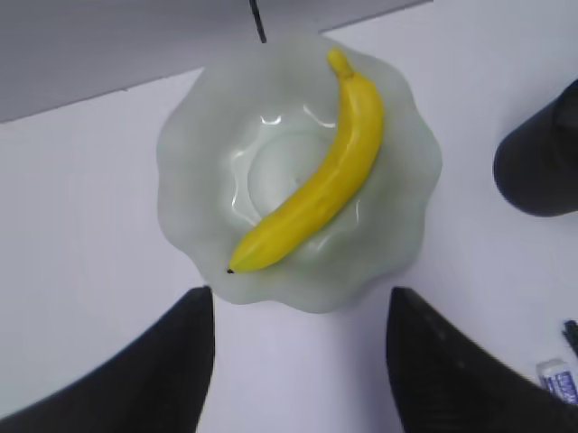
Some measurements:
(1) Estimate the distance that separates the surface at (271, 370) and the surface at (21, 316).
(A) 12.7 centimeters
(B) 7.4 centimeters
(C) 22.1 centimeters
(D) 4.2 centimeters
Solution: C
(2) Give me the depth of the surface at (476, 234).
(A) 67.1 centimeters
(B) 36.3 centimeters
Solution: B
(3) What depth does the camera see the surface at (236, 207) at?
(A) 11.3 centimeters
(B) 38.1 centimeters
(C) 25.4 centimeters
(D) 16.9 centimeters
Solution: B
(4) Checking: how far is the surface at (331, 88) from the surface at (63, 370)?
(A) 15.9 centimeters
(B) 130.9 centimeters
(C) 32.1 centimeters
(D) 64.9 centimeters
Solution: C
(5) What's the distance from my viewpoint to the surface at (271, 370)?
(A) 36.3 centimeters
(B) 19.1 centimeters
(C) 68.7 centimeters
(D) 10.1 centimeters
Solution: A
(6) From the camera, how far is the surface at (63, 370)?
(A) 80.2 centimeters
(B) 37.7 centimeters
(C) 25.8 centimeters
(D) 55.0 centimeters
Solution: B
(7) the camera and the surface at (331, 88) less than 20 centimeters apart?
(A) Yes
(B) No
Solution: B
